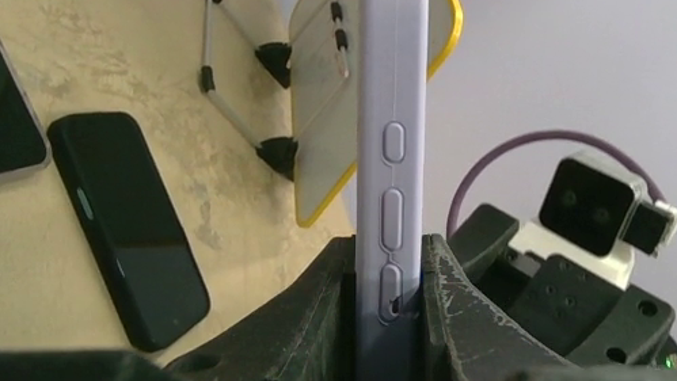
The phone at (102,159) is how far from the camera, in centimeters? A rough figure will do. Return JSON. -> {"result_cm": 36}
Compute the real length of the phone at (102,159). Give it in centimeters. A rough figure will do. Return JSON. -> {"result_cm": 15}
